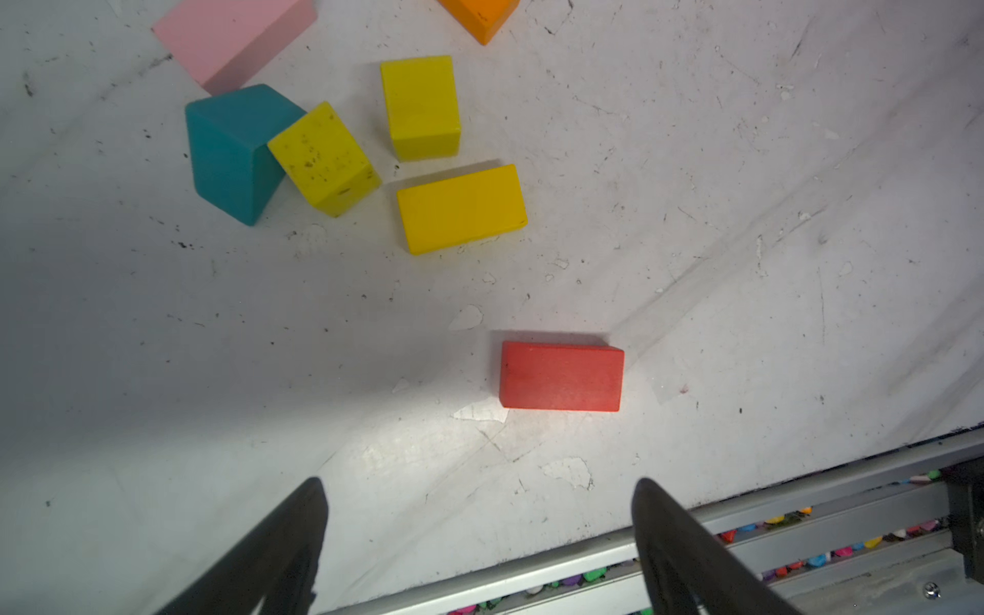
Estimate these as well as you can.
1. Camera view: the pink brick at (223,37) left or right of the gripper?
With the gripper as reference, the pink brick at (223,37) sits to the left.
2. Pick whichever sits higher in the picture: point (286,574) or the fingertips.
In the picture, the fingertips appear higher than point (286,574).
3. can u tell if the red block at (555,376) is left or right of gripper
To reach the red block at (555,376), the hand has to go right.
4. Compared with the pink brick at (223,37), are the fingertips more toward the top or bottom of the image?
The fingertips are closer to the bottom edge than the pink brick at (223,37).
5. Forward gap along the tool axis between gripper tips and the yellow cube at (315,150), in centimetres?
The forward distance from the fingertips along the approach axis to the yellow cube at (315,150) is 9.1 cm.
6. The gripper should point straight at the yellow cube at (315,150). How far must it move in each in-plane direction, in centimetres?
In the wrist camera view, aligning the jaws with the yellow cube at (315,150) takes a move of 6.6 cm left and 7.6 cm up.
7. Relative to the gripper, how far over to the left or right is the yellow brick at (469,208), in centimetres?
I need to move sideways to line up with the yellow brick at (469,208), and the move is 0.4 cm left.
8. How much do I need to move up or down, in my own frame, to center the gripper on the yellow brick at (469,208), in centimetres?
In the gripper's frame, the yellow brick at (469,208)'s up/down displacement from the approach line is 5.2 cm up.
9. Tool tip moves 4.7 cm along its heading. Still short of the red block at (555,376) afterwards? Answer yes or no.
Yes
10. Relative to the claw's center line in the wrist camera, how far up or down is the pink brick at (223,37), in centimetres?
Viewed through the wrist-mounted camera, the pink brick at (223,37) is displaced vertically from the gripper's boresight by 11.7 cm up.
